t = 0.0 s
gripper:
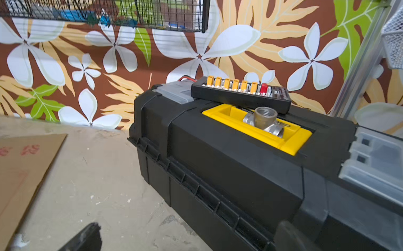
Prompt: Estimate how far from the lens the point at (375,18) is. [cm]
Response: 41.9 cm

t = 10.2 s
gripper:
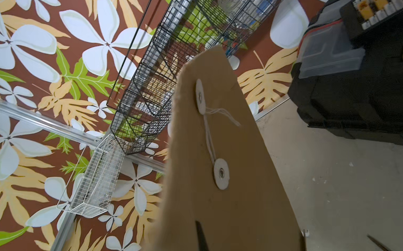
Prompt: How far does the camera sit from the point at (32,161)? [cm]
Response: 60.8 cm

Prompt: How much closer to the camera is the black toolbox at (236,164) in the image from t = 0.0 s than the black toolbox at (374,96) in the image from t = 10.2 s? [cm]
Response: 4.7 cm

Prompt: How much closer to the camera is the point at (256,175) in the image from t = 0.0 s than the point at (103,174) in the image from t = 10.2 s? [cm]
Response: 43.6 cm

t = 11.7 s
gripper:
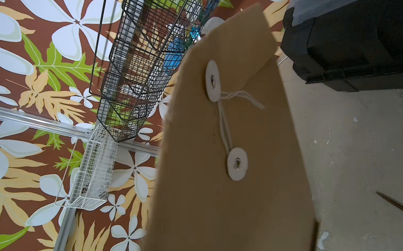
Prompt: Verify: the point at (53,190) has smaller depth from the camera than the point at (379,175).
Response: no

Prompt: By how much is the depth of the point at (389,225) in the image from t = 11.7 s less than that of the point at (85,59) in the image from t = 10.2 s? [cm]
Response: 22.7 cm

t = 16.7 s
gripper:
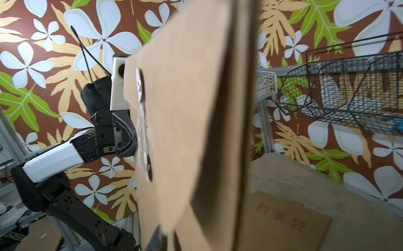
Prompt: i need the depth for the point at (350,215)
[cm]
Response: 55.0 cm

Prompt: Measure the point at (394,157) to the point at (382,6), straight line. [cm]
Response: 36.1 cm

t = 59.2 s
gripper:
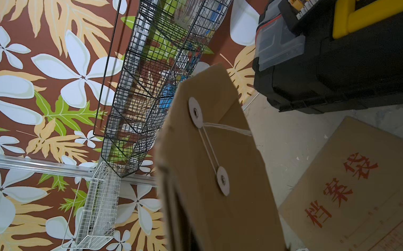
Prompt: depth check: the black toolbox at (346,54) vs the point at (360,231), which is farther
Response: the point at (360,231)

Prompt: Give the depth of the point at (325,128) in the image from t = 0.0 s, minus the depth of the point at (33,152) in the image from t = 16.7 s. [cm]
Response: -37.0 cm

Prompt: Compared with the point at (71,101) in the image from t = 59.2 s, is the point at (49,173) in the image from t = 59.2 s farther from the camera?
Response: yes

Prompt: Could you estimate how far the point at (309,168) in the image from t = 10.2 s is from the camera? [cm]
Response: 42.3 cm

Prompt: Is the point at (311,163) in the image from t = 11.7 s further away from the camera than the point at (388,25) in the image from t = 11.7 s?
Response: yes

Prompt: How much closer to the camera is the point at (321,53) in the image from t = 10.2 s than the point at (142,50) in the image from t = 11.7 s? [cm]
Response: 18.9 cm

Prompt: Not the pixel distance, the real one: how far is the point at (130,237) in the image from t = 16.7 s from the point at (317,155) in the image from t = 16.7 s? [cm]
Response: 75.8 cm

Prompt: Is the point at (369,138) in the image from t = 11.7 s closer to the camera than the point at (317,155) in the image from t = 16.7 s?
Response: yes

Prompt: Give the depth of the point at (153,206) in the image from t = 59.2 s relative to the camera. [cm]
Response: 86.0 cm

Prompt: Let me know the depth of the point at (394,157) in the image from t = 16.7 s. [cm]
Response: 52.7 cm

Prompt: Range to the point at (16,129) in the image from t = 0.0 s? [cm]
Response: 48.0 cm

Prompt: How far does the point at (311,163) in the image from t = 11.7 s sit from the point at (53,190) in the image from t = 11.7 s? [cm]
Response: 79.9 cm

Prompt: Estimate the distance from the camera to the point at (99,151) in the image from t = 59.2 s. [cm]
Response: 70.7 cm

